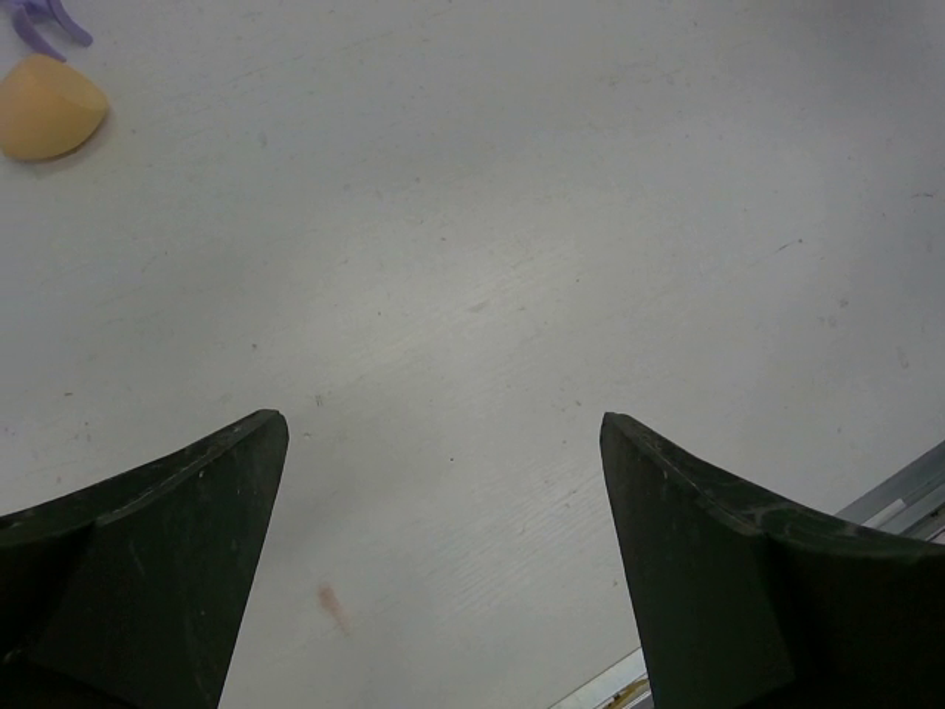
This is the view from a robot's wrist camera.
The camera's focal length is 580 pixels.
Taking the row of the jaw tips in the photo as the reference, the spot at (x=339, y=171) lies above it.
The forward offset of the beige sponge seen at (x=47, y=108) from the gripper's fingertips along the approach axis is 19 centimeters.
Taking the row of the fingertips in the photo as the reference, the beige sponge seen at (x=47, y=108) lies above it.
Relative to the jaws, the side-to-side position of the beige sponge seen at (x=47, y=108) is 20 centimeters left.
